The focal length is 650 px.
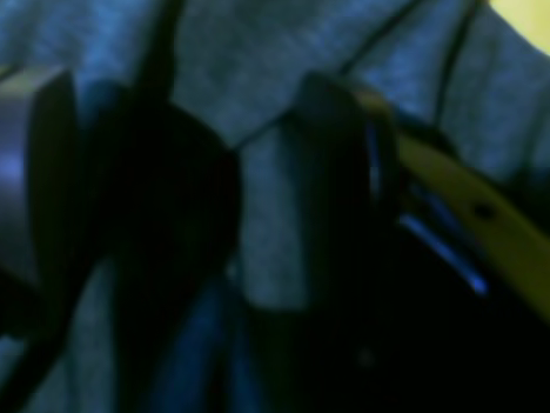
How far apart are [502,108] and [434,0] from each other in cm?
2.2

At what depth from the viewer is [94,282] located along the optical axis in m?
0.119

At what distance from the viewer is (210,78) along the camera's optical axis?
11.9cm

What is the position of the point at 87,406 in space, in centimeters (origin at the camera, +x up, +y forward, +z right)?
(-3.7, 12.0, -3.5)

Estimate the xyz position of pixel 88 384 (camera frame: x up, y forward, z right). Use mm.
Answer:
(-33, 120, -35)

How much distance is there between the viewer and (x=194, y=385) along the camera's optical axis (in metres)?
0.120

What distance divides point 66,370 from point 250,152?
0.177 feet

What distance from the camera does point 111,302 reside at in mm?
120

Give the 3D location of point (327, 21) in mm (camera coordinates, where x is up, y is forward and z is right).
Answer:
(34, 117, 9)

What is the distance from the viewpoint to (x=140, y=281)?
0.120 metres

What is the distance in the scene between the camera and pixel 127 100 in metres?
0.116

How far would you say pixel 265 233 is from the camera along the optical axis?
119mm

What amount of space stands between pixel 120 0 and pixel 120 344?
2.54 inches

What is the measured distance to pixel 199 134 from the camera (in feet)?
0.395

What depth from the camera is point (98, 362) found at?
0.393 ft
